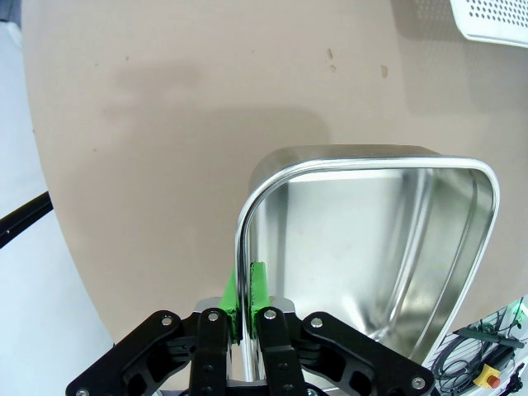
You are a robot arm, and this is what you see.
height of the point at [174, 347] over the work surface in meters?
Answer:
It's 0.20 meters up.
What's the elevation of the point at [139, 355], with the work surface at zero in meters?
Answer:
It's 0.21 meters up.
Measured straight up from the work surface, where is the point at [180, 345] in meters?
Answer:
Its height is 0.20 meters.
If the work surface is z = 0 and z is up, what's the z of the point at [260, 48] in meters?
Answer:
It's 0.00 meters up.
